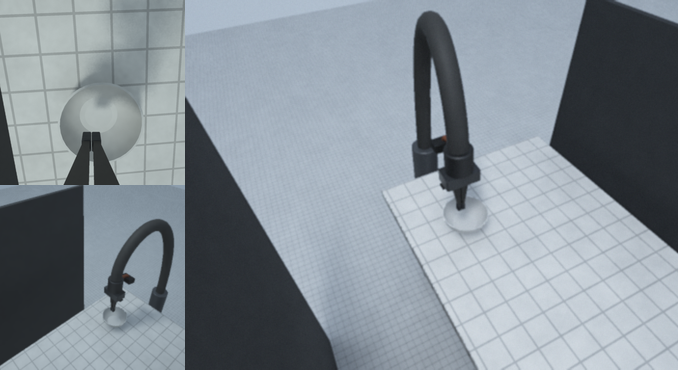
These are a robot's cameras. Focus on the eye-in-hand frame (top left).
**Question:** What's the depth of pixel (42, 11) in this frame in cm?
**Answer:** 19.4

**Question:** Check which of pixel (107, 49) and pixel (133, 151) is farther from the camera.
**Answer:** pixel (133, 151)

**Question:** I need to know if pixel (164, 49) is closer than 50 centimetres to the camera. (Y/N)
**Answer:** Y

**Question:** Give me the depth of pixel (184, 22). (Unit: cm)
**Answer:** 20.8

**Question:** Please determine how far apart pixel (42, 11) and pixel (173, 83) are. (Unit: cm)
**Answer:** 24.9

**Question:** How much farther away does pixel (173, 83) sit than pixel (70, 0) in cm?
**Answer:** 3.2

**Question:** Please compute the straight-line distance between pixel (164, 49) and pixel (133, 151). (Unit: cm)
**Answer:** 19.6

